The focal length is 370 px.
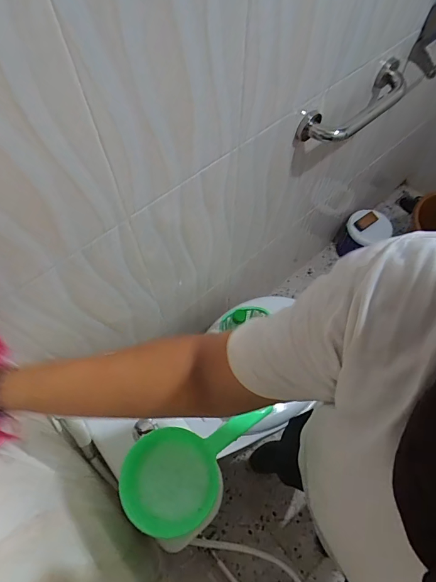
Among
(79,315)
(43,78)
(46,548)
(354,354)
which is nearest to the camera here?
(354,354)

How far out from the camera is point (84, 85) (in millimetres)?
421

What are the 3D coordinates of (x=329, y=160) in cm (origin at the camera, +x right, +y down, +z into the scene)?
(30.1, -35.2, 100.9)

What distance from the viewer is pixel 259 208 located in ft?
3.830

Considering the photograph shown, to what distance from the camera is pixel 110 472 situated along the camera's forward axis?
685mm

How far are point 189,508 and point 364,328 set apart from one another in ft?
1.521

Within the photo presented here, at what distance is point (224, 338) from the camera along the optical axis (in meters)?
0.412

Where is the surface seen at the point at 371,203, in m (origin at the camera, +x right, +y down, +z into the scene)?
(0.785, -0.445, 1.909)

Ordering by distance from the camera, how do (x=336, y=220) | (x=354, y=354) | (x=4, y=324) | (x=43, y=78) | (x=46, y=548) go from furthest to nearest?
1. (x=336, y=220)
2. (x=4, y=324)
3. (x=43, y=78)
4. (x=46, y=548)
5. (x=354, y=354)

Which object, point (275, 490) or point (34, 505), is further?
point (275, 490)

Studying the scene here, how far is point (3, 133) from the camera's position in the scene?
1.268 ft

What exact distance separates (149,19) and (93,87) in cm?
10.7

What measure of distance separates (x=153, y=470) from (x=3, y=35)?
57.6cm

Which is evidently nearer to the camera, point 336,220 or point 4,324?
point 4,324

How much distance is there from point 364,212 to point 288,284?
431 mm

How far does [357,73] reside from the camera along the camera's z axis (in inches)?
30.79

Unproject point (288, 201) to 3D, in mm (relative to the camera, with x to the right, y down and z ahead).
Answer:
(228, -291, 1214)

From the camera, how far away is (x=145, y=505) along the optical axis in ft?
1.808

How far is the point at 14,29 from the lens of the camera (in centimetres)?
33.7

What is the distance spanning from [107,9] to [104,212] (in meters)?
0.257

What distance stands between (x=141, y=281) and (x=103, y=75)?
17.73 inches

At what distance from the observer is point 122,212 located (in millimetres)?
604

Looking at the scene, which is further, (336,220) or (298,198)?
(336,220)
